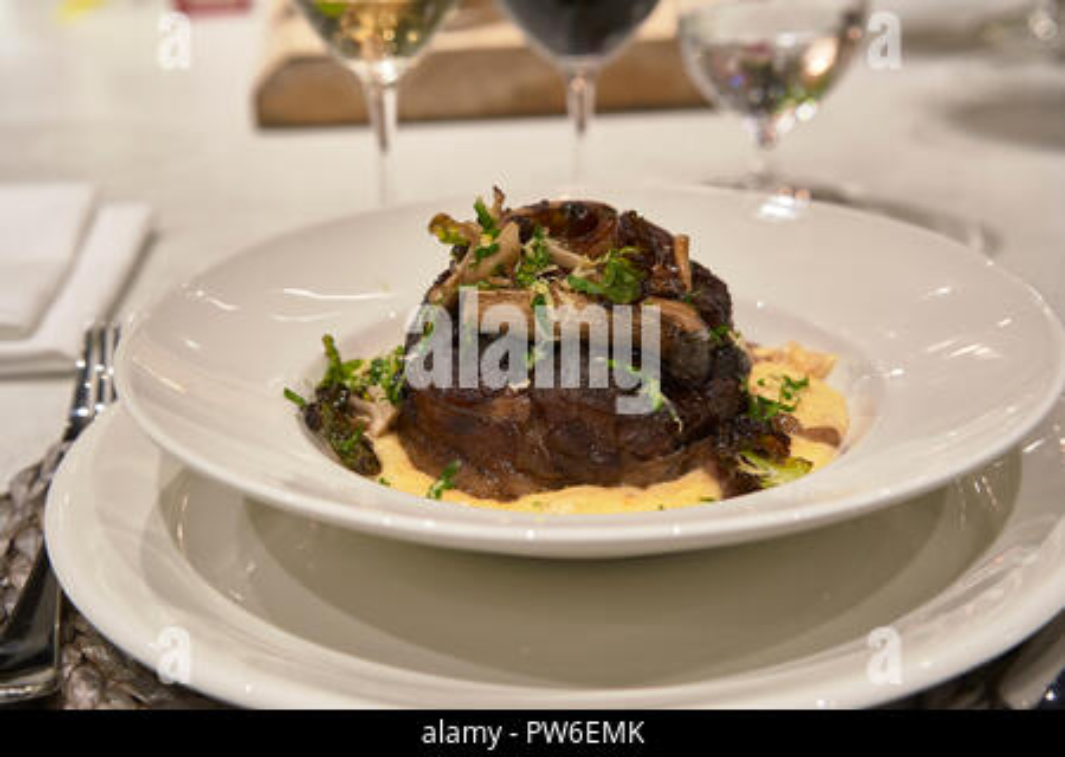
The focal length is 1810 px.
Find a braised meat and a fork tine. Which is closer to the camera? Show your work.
Braised meat: pixel (583, 412), depth ≈ 49.7 cm
Fork tine: pixel (84, 389), depth ≈ 57.6 cm
Comparison: 49.7 < 57.6
Closer: braised meat
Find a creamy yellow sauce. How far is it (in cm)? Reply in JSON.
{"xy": [668, 490], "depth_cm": 50.1}
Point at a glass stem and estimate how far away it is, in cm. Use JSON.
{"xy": [382, 133], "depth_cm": 74.5}
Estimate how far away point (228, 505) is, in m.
0.50
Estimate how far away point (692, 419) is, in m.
0.51
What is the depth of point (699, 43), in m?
0.78
